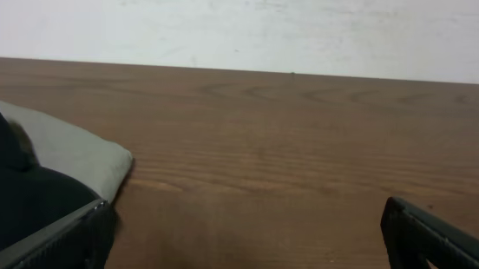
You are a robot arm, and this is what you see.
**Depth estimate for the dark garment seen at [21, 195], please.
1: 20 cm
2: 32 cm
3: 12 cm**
1

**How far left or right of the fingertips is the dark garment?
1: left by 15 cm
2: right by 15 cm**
1

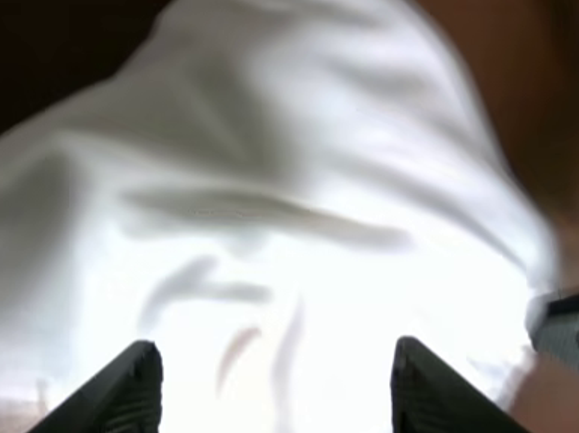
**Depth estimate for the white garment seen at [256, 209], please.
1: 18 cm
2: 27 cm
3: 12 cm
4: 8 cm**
1

